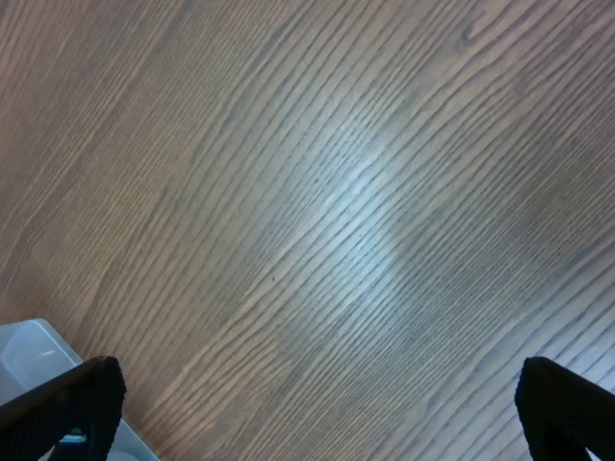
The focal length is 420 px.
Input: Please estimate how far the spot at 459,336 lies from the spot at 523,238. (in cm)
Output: 8.6 centimetres
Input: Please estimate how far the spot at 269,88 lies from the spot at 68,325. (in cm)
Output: 32.0 centimetres
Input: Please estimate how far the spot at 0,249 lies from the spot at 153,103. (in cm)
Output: 25.0 centimetres
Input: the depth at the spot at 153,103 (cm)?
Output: 38.0 centimetres
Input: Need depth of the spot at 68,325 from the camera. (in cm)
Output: 43.4 centimetres
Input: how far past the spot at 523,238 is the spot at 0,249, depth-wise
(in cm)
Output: 16.2 centimetres
